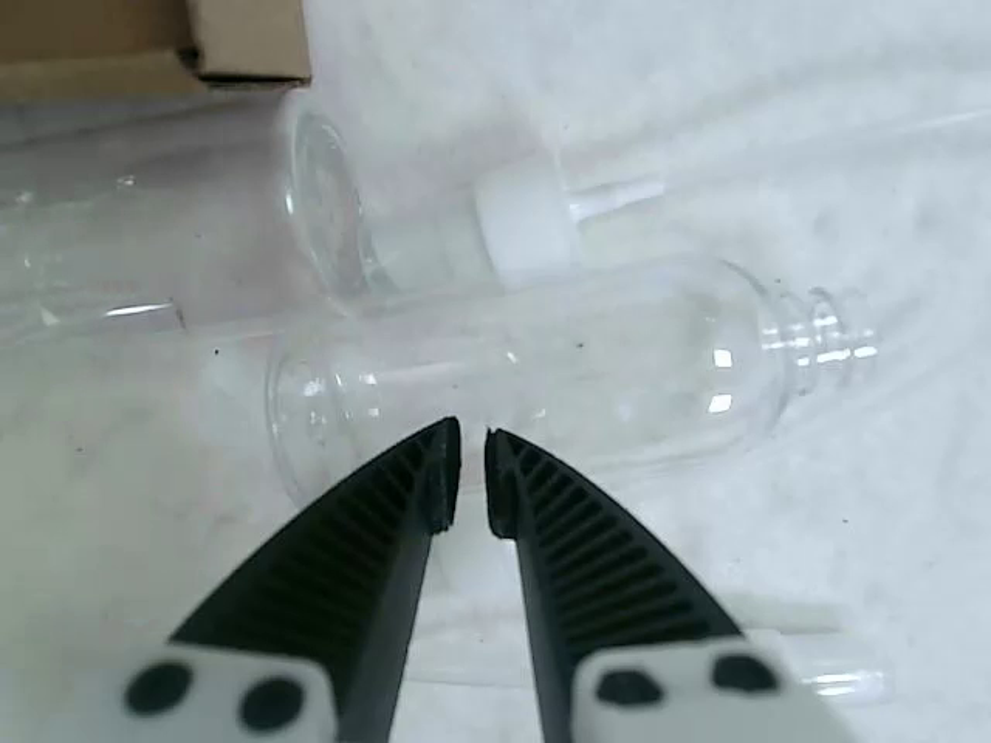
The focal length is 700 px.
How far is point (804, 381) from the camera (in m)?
0.15
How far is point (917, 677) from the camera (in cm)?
18.2
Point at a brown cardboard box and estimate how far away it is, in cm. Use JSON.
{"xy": [67, 50], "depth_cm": 8.0}
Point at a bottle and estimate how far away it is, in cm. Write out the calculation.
Position in the image: (672, 359)
Opposite edges: (268, 421), (873, 331)
Span in pixels = sqrt((873 - 268)^2 + (421 - 331)^2) = 612 px
Actual span ≈ 13.5 cm
Distance = focal length * actual span / span in pixels = 700 * 13.5 / 612 = 15.4 cm
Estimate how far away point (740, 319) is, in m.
0.15
